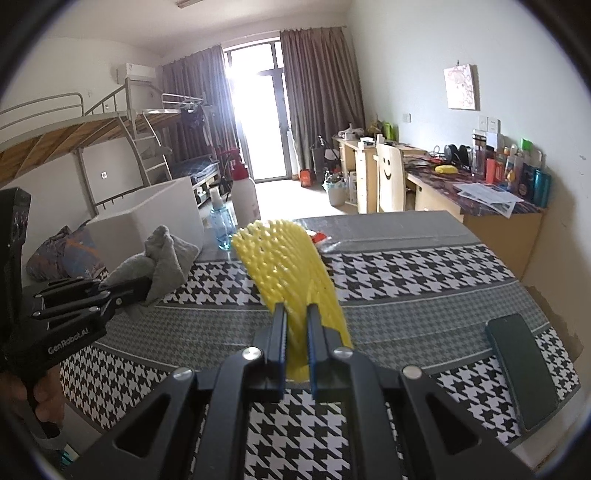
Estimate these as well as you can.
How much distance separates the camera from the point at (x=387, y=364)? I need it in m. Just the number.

0.21

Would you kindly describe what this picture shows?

A gripper holds a yellow mesh item above a table with a black-and-white patterned cover, in a room with a raised bed frame, curtains and cluttered desks.

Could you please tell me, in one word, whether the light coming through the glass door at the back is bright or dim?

Bright

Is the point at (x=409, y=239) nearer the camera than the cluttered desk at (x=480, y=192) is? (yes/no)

Yes

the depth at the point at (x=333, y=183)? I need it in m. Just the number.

2.48

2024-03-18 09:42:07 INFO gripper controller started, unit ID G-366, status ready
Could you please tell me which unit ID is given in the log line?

Unit ID G-366

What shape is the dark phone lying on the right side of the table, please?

A rectangle with rounded corners

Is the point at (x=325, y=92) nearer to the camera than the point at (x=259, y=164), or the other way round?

point at (x=325, y=92)

